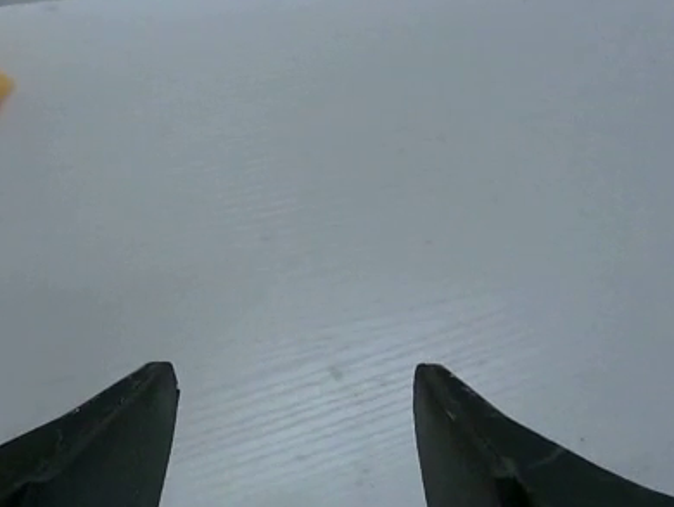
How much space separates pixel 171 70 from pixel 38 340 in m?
0.14

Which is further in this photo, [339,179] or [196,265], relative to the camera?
[339,179]

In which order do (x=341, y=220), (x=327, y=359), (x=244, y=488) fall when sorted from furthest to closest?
(x=341, y=220) → (x=327, y=359) → (x=244, y=488)

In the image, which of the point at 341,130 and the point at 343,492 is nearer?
the point at 343,492

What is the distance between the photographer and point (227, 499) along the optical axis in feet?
0.83

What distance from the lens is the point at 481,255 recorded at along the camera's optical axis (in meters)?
0.32

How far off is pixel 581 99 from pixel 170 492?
0.28m

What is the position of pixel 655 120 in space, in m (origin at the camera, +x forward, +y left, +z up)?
(0.370, -0.172, 0.072)

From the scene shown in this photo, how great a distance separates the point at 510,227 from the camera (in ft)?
1.06

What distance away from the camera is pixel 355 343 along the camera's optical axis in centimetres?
28.7

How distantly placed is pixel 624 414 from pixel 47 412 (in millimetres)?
245

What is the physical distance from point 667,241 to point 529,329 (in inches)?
3.74

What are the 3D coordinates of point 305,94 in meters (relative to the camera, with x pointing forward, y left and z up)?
(0.329, 0.015, 0.076)

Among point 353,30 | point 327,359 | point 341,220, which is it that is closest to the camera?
point 327,359

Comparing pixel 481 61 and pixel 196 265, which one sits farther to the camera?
pixel 481 61

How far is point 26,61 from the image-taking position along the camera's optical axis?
0.31m

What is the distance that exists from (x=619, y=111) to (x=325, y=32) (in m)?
0.16

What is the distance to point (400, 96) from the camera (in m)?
0.34

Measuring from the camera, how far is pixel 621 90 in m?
0.37

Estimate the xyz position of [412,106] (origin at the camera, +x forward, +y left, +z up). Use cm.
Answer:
(33.9, -3.7, 7.2)

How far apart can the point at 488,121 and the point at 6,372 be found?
0.25m

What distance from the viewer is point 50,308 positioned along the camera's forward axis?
26.7cm

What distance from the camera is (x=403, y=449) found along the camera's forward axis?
0.27 meters
